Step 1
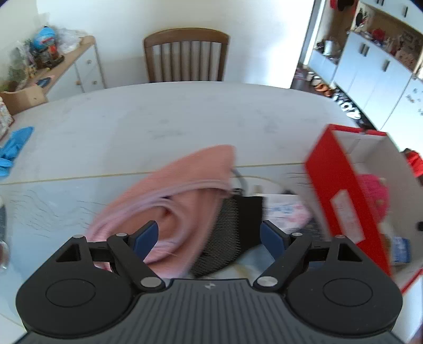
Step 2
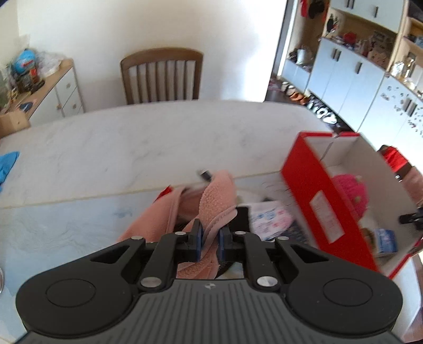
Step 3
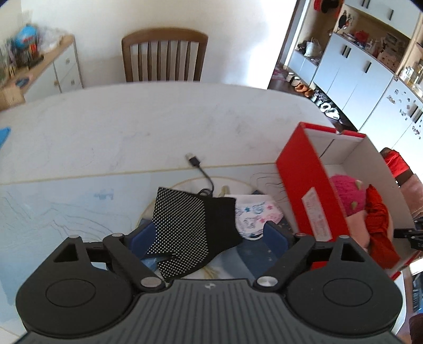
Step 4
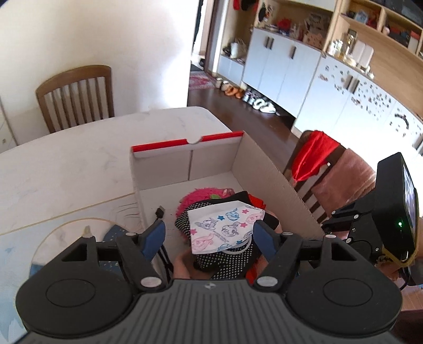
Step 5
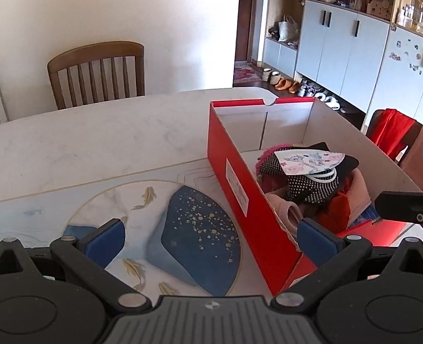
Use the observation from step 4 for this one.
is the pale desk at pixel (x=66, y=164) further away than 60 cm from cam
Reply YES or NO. NO
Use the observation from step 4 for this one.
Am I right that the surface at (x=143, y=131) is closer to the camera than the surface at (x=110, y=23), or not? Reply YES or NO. YES
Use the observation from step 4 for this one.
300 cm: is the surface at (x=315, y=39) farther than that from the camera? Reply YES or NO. NO
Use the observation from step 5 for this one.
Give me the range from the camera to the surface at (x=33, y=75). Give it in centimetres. Around 102.8 cm
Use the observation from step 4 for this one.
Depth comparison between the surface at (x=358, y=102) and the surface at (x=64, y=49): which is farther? The surface at (x=358, y=102)
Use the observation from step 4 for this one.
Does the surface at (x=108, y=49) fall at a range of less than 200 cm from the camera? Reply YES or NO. YES
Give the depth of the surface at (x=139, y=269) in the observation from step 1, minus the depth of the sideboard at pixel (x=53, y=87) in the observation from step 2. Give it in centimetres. -54.5 cm
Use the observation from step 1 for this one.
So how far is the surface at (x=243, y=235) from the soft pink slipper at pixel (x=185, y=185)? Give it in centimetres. Around 11.0 cm
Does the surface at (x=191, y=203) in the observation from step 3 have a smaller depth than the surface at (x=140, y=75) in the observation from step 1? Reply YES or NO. YES
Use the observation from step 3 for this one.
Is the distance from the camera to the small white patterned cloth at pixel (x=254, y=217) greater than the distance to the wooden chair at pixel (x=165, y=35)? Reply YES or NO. NO
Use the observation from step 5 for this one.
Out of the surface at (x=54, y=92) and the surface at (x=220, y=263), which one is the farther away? The surface at (x=54, y=92)
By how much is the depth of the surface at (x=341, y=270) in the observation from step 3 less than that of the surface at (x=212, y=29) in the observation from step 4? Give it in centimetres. 233.4 cm
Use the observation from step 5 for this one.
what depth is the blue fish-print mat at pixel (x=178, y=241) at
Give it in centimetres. Around 35.2 cm
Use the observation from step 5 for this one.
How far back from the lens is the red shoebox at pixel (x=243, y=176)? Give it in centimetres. Around 31.0 cm
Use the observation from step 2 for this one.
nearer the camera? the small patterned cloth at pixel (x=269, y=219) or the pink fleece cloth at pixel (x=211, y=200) The pink fleece cloth
